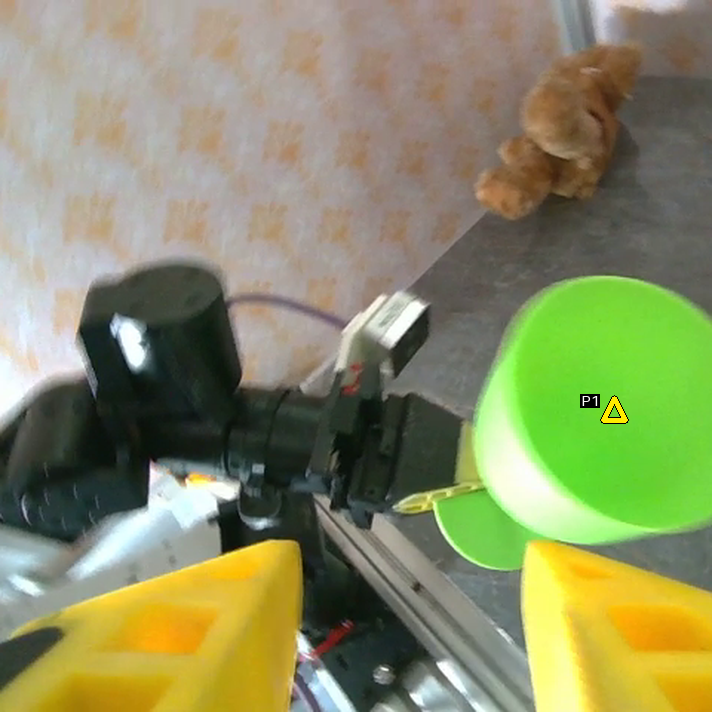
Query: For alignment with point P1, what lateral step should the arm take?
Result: right by 60 mm
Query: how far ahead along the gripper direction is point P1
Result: 78 mm
